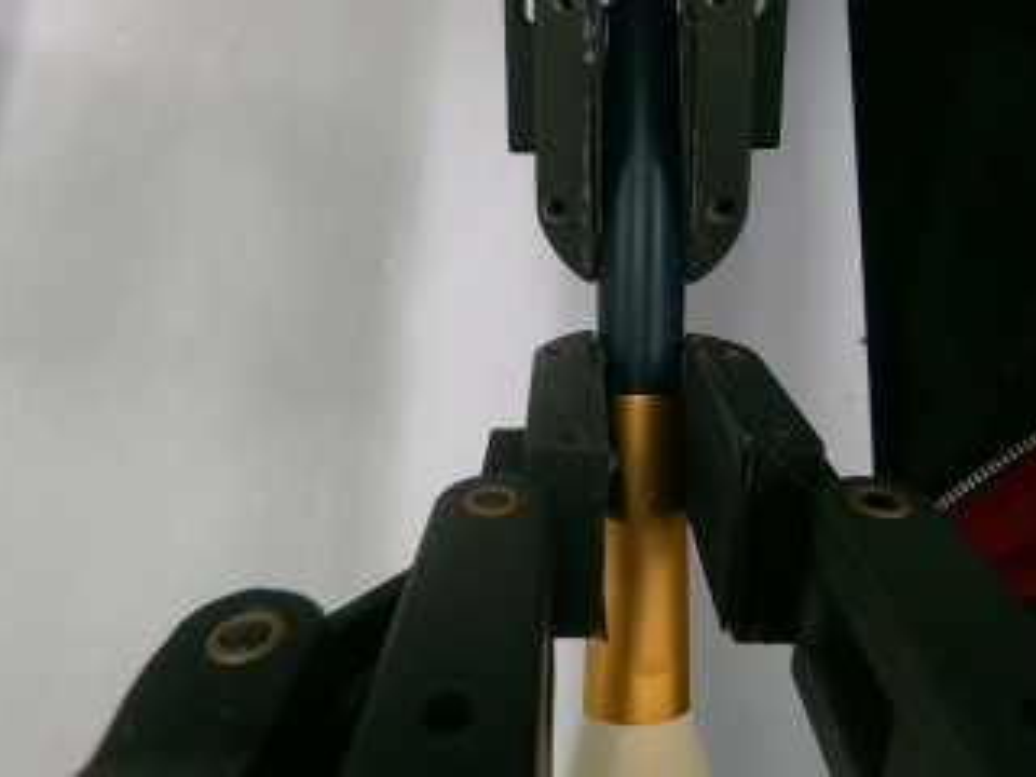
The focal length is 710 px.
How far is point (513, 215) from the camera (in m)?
0.22
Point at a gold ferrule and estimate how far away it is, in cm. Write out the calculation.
Location: (639, 658)
Edge pixels: (637, 396), (637, 723)
Size in the image = 723 - 396 = 327 px
True size: about 4.2 cm
Depth = focal length * true size / size in the image = 710 * 4.2 / 327 = 9.1 cm
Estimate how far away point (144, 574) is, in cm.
18.9
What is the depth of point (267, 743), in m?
0.05
